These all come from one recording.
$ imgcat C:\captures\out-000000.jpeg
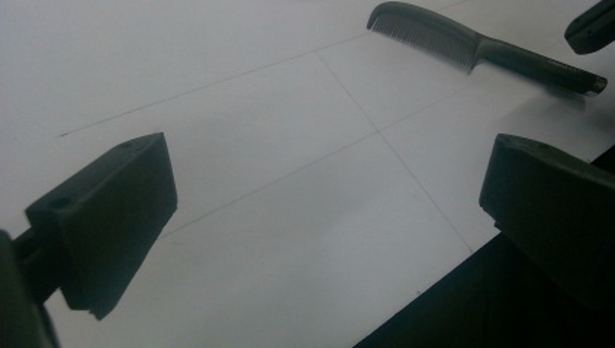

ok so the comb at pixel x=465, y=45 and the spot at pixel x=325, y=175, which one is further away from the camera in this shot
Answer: the comb at pixel x=465, y=45
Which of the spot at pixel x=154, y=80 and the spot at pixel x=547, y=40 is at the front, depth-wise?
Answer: the spot at pixel x=154, y=80
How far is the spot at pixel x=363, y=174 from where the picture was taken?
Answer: 8.8 inches
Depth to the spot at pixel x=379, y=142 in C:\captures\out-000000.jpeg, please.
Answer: 9.4 inches
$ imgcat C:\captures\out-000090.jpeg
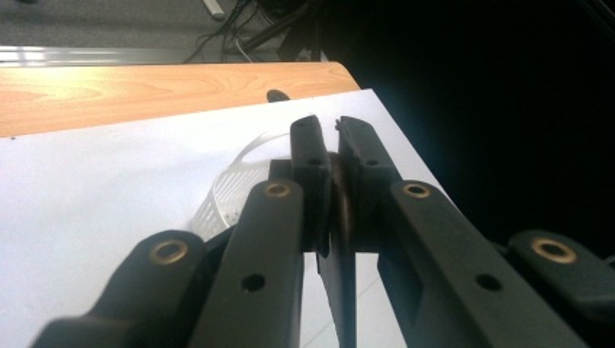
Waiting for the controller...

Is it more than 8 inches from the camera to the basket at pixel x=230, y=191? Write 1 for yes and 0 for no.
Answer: 1
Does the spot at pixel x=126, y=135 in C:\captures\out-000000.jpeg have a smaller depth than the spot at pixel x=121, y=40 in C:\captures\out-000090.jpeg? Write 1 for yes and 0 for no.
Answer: 1
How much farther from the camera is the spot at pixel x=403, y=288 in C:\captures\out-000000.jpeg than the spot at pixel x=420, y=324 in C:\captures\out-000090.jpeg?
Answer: 5.0 inches
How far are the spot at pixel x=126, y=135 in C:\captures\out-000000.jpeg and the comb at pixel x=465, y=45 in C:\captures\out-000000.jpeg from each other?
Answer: 11.6 inches
